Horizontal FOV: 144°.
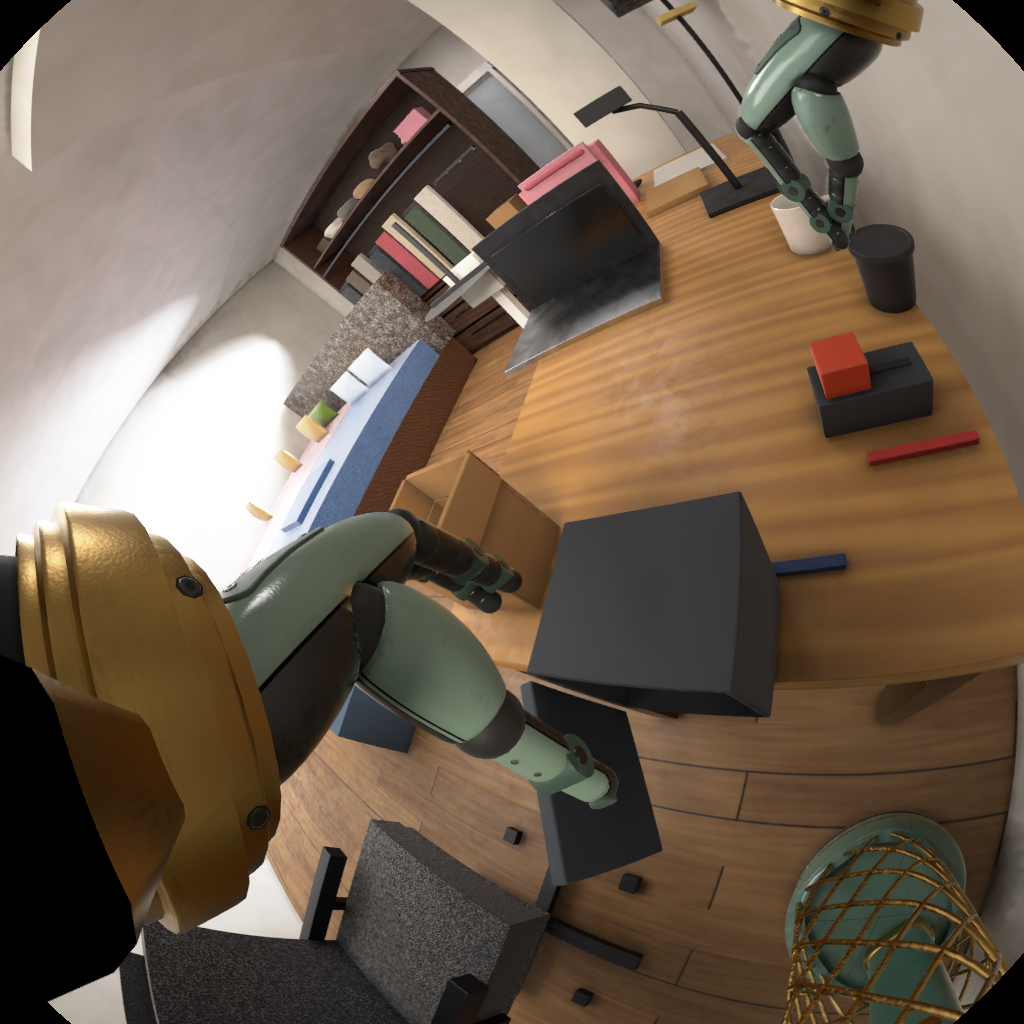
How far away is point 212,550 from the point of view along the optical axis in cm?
409.7

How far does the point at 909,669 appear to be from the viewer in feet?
0.604

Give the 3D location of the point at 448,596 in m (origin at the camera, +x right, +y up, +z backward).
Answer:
(-0.088, -0.117, -0.551)

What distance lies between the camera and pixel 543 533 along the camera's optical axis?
0.516 meters

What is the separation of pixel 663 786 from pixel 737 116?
165.79 inches

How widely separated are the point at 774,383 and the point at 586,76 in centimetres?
187.2

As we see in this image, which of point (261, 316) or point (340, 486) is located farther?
point (261, 316)

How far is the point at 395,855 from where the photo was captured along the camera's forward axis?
0.660 m

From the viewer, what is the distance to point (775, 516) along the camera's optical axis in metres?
0.338

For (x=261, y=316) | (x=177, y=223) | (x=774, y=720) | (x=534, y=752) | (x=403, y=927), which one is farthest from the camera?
(x=261, y=316)

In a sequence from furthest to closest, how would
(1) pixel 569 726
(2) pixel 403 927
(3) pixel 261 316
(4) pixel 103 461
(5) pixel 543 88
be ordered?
(3) pixel 261 316 > (4) pixel 103 461 > (5) pixel 543 88 > (2) pixel 403 927 > (1) pixel 569 726

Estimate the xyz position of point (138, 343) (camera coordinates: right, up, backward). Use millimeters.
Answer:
(-3779, 1705, -2628)

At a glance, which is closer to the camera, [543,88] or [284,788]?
[543,88]

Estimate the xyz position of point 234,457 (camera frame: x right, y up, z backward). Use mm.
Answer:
(-3633, 714, -4448)

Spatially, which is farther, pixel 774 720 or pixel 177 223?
pixel 177 223

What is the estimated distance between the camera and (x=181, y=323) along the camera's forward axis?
3.404m

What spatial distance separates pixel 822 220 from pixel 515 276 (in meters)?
0.988

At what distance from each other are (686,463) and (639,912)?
1.144 m

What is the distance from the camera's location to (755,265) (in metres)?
0.531

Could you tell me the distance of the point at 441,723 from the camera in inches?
2.98

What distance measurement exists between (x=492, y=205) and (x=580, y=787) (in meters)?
3.977

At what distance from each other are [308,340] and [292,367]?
0.567 m

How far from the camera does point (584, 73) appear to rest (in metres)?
1.018
